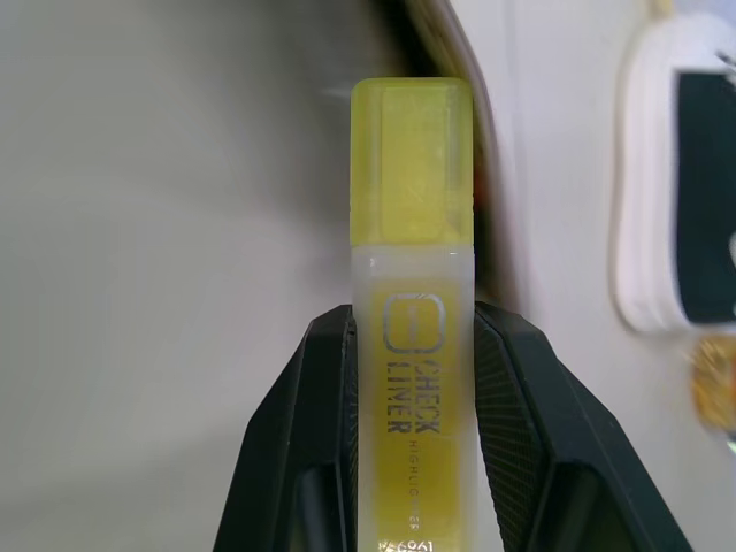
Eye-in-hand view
1. From this vantage point, how far off is the spot at x=266, y=405?
2.6 in
2. how far is it the spot at x=436, y=484 to the spot at x=434, y=223
2.1 in
3. which is deeper the spot at x=412, y=437 or the spot at x=319, y=399
the spot at x=412, y=437
4. Which one is less deep in the scene, the spot at x=434, y=223 or the spot at x=574, y=403?
the spot at x=574, y=403
5. How far off is the spot at x=436, y=484 from whoever took this picture?
3.5 in
6. What's the straight distance from the spot at x=319, y=399 over to the spot at x=412, y=437?
1.2 in
7. Quick check: how far is the spot at x=266, y=405 from the spot at x=574, y=403?
1.7 in
